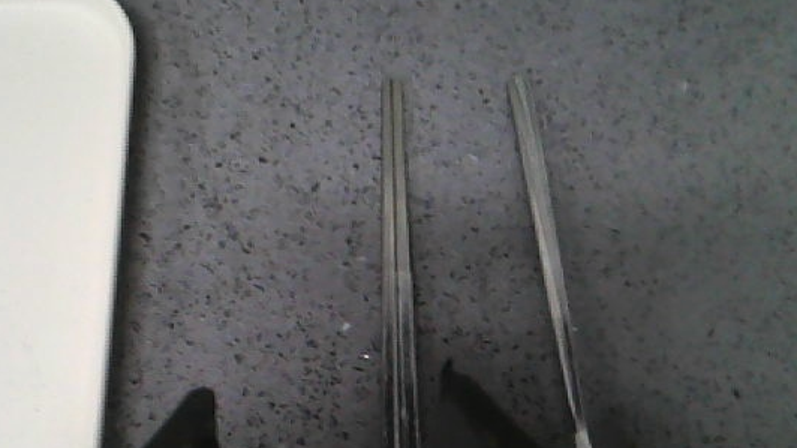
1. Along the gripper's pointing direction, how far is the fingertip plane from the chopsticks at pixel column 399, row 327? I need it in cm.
12.1
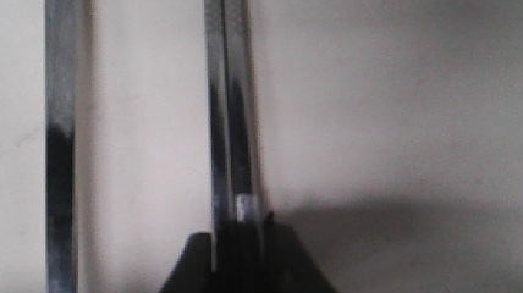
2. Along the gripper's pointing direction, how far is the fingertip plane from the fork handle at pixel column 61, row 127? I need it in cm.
2.9
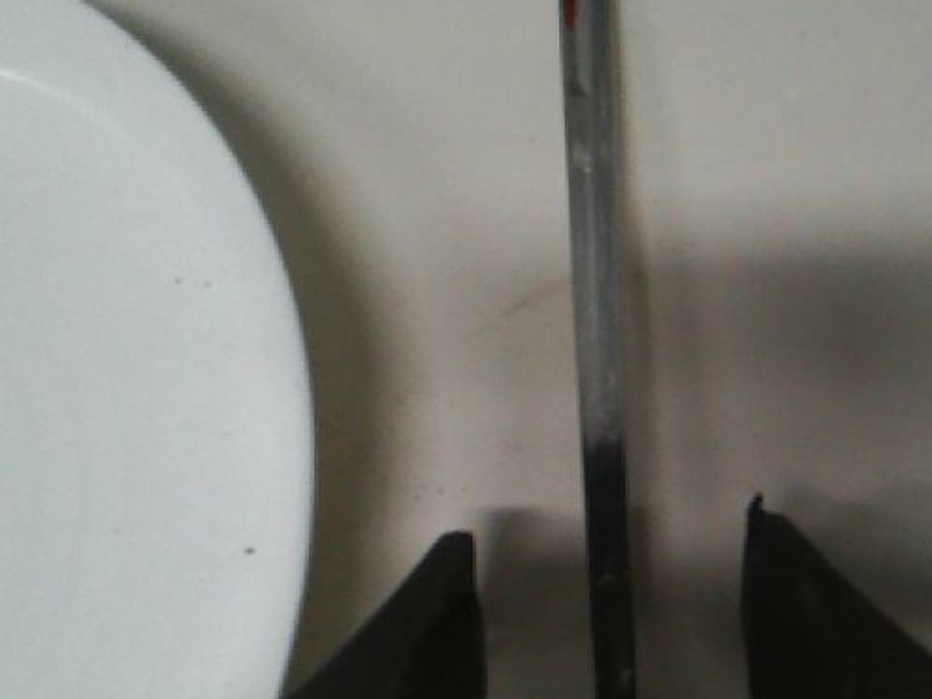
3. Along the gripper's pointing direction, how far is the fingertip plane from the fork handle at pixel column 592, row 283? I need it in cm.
4.0
